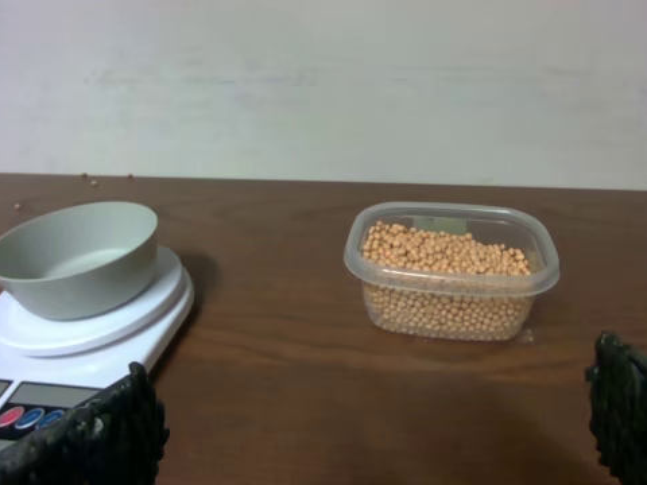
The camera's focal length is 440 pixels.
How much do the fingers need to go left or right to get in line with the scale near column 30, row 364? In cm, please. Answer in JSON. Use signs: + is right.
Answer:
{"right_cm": -23}
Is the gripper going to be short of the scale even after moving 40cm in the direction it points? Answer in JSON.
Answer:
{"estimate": false}
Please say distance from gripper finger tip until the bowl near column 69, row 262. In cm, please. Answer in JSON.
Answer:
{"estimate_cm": 38}
